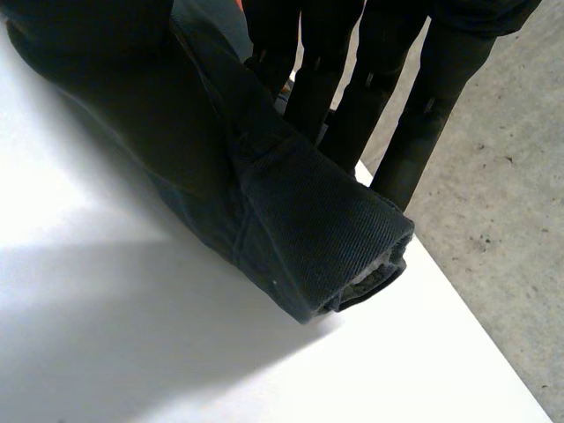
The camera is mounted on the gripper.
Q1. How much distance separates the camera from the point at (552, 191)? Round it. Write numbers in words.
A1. Forty-six centimetres

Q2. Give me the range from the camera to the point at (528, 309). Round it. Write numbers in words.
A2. Forty-eight centimetres

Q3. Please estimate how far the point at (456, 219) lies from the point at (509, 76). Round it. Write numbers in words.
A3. Twenty-two centimetres

